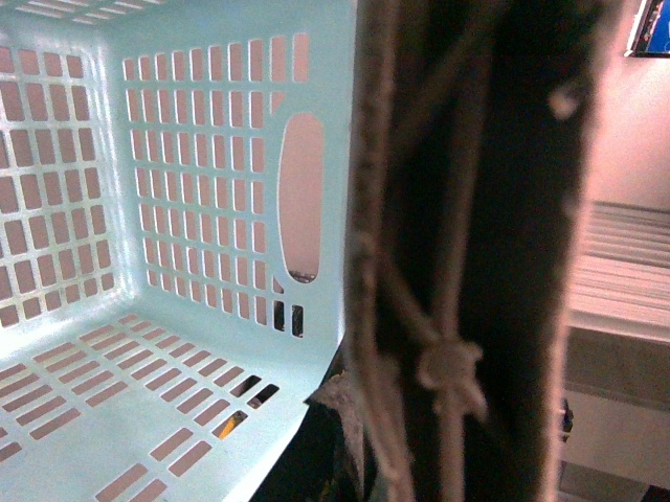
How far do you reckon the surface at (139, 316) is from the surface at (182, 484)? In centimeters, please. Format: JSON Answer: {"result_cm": 16.1}
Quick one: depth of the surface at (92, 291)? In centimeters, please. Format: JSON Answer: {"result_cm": 31.9}
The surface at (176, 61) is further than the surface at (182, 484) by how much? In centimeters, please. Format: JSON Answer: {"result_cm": 5.3}
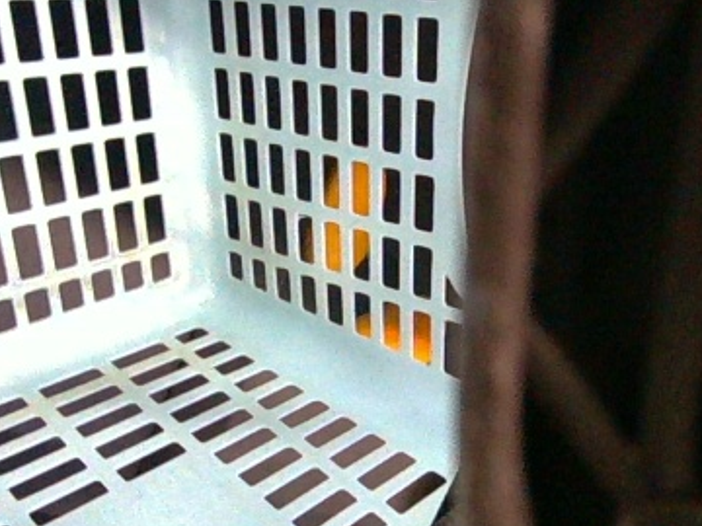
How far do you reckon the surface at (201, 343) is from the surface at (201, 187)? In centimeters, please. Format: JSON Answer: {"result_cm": 6.6}
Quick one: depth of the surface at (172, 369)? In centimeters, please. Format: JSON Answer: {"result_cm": 32.7}
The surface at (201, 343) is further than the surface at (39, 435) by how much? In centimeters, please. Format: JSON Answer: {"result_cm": 4.5}
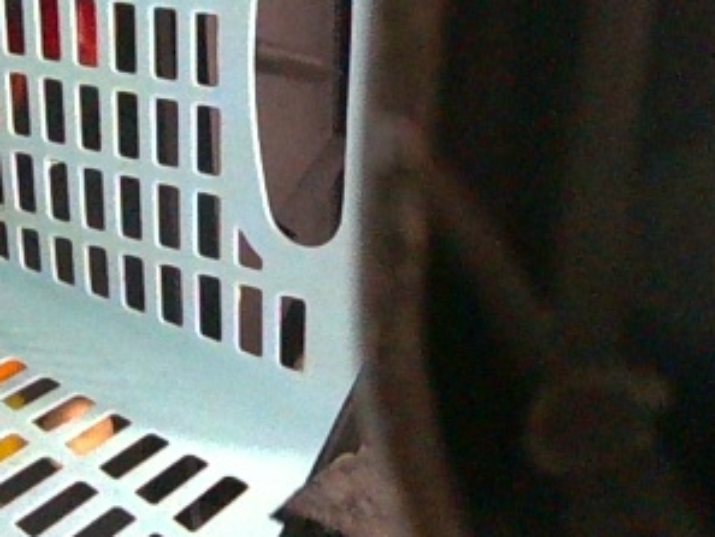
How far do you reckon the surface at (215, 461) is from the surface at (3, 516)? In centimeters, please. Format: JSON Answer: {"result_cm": 5.9}
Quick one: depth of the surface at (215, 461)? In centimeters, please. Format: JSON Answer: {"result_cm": 28.2}
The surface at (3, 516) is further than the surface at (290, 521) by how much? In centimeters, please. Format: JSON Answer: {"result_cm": 18.2}
